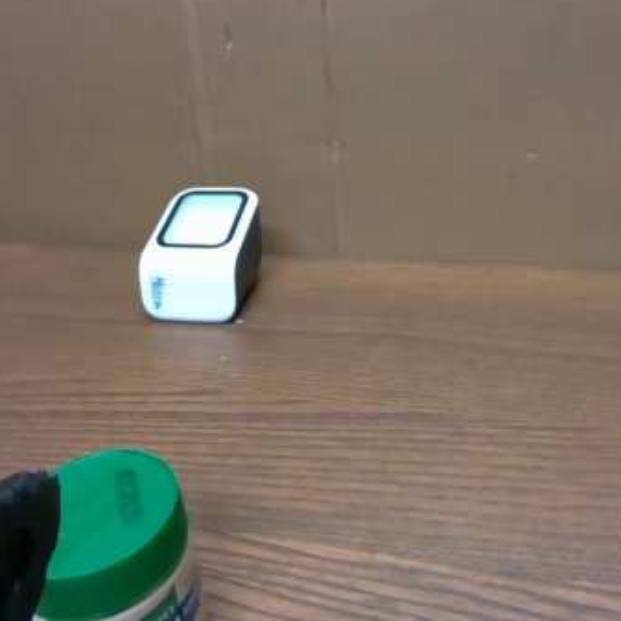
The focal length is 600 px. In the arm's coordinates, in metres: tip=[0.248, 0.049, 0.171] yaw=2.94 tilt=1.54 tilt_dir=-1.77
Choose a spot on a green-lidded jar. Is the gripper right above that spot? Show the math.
Green-lidded jar: pixel (122, 568)
Where the gripper would land: below the picture
Offset right in the picture ≈ -0.085 m
Offset up in the picture ≈ 0.075 m
Picture right, in the arm's axes = (cos(yaw), sin(yaw)) = (cos(2.94), sin(2.94)) = (-0.980, 0.200)
Picture up, in the arm's axes = (-sin(yaw), cos(yaw)) = (-0.200, -0.980)
Move = offset right * picture right + offset up * picture up = -0.085 * (-0.980, 0.200) + 0.075 * (-0.200, -0.980) = (0.068, -0.090) m
New position = tip + move = (0.248, 0.049) + (0.068, -0.090) = (0.316, -0.041) m
Length of the move = sqrt(0.068^2 + (-0.090)^2) = 0.113 m
Lined up (within 0.02 m)? 0.113 >= 0.02, so no
